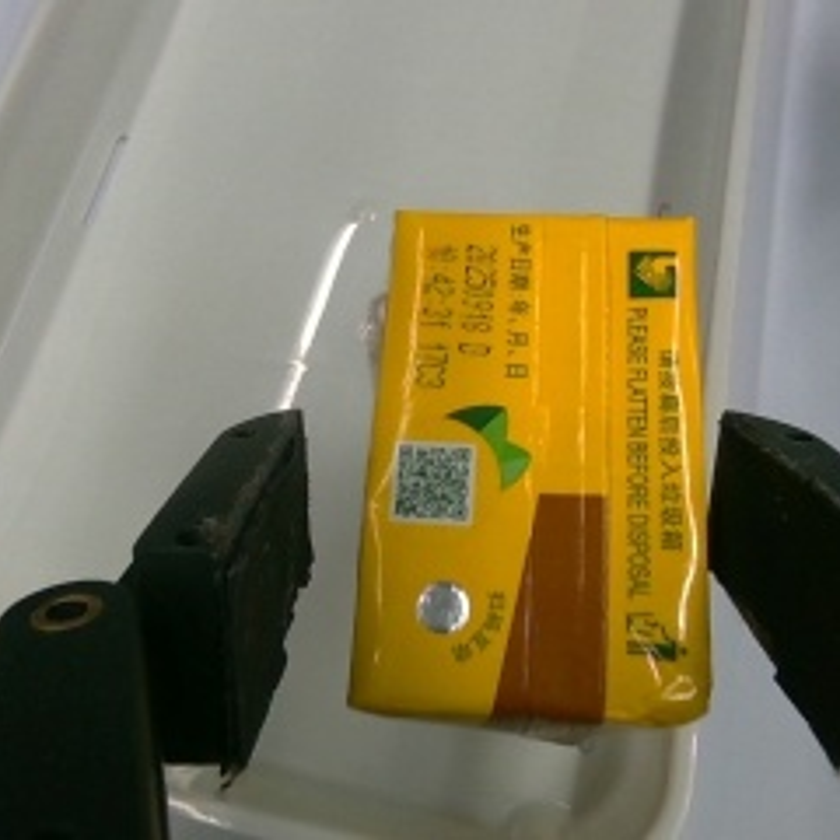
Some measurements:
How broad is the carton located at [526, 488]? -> About 41 mm.
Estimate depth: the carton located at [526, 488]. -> About 92 mm.
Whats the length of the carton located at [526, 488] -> About 65 mm.
